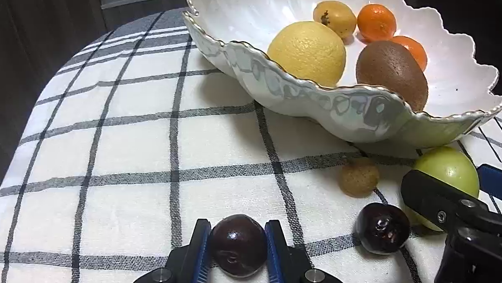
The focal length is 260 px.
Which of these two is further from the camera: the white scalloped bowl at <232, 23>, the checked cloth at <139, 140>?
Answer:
The white scalloped bowl.
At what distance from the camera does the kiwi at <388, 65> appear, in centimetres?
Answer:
14 cm.
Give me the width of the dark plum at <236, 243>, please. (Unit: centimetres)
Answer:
3 cm.
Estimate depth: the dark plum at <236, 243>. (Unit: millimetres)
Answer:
102 mm.
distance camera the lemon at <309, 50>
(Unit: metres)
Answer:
0.14 m.
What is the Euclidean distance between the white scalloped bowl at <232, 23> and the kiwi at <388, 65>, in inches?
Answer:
6 in.
